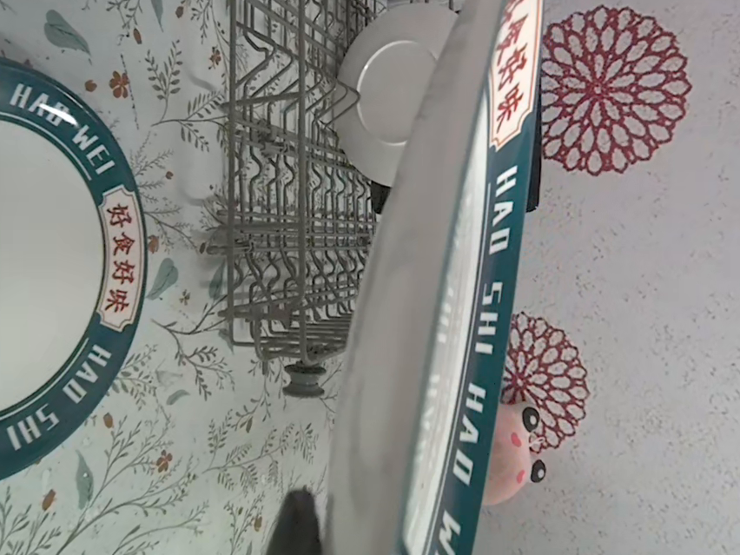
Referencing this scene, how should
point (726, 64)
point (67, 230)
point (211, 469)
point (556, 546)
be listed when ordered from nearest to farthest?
1. point (67, 230)
2. point (211, 469)
3. point (726, 64)
4. point (556, 546)

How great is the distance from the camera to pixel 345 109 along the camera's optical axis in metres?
0.59

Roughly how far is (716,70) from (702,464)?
43.2cm

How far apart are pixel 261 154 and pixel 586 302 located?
1.571 feet

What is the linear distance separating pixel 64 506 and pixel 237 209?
0.686ft

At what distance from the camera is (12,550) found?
11.87 inches

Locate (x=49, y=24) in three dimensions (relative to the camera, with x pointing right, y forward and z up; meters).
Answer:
(-0.171, 0.289, 0.127)

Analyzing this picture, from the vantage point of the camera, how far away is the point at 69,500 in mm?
331

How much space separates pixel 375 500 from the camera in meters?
0.07

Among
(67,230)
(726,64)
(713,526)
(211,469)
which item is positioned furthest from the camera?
(713,526)

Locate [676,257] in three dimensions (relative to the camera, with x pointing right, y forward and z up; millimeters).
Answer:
(366, 716, 28)

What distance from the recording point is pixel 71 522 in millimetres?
334

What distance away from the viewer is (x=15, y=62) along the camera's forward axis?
9.98 inches

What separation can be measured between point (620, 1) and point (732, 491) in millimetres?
559

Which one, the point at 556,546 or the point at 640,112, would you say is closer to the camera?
the point at 640,112

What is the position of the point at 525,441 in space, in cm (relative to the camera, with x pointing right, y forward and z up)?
(18.5, 75.1, -17.9)

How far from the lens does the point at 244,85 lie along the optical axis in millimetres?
446

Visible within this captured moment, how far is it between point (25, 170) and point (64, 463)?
0.15 m

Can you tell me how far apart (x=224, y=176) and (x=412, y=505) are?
15.41 inches

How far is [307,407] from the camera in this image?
1.904 feet

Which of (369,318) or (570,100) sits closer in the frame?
(369,318)

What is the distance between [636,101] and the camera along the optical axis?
2.351 ft
